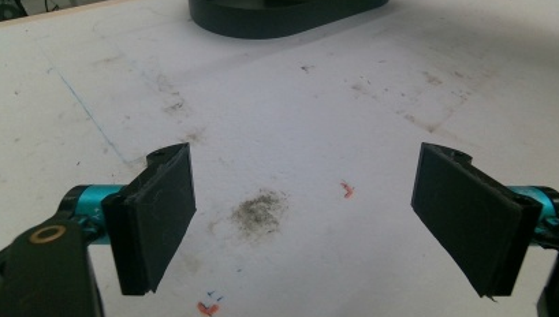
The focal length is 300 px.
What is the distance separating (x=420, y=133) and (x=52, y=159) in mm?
250

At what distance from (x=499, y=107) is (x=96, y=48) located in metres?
0.367

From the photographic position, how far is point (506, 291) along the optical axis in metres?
0.071

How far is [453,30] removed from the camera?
1.148 feet

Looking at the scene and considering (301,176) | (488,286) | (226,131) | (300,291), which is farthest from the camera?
(226,131)

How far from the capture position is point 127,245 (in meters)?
0.069

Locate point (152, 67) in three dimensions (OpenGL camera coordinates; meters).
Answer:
(-0.113, 0.081, -0.262)

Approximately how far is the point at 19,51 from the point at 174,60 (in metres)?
0.143

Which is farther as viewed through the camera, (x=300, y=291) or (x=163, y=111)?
(x=163, y=111)

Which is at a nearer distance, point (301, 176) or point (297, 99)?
point (301, 176)

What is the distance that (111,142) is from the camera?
7.75 inches

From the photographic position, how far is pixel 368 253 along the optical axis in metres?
0.152

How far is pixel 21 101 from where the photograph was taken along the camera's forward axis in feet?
0.725

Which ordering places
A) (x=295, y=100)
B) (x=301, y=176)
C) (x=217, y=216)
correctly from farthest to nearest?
(x=295, y=100) → (x=301, y=176) → (x=217, y=216)

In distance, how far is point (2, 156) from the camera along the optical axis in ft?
0.602

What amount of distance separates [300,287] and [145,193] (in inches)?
3.73

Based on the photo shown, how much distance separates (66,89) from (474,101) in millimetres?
337

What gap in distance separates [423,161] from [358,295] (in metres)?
0.074

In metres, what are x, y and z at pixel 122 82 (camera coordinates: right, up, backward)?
(-0.131, 0.063, -0.245)

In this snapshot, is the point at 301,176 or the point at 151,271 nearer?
the point at 151,271

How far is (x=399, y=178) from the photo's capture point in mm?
188

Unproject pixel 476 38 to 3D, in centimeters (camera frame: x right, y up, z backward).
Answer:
(22.5, 13.7, -33.7)

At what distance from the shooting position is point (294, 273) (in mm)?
143
